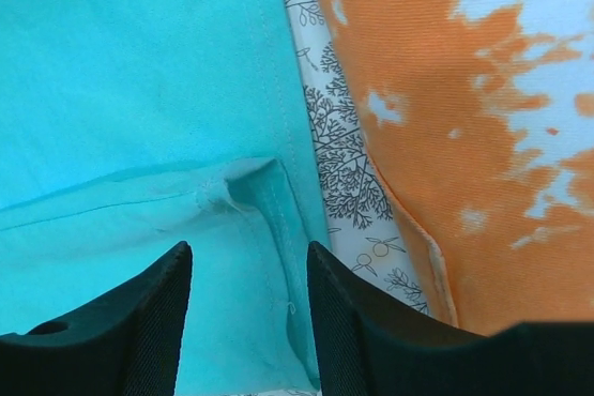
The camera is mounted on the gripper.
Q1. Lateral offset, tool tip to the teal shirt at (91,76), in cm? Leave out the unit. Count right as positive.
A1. -8.0

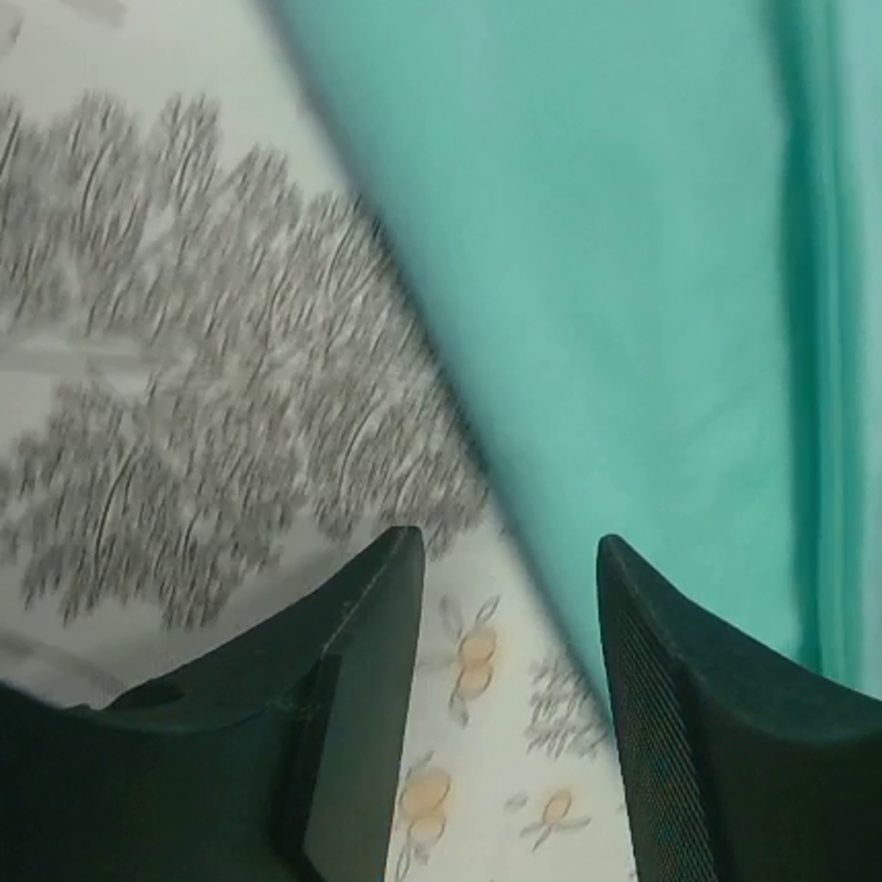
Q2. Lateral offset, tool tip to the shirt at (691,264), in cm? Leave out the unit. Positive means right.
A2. +4.3

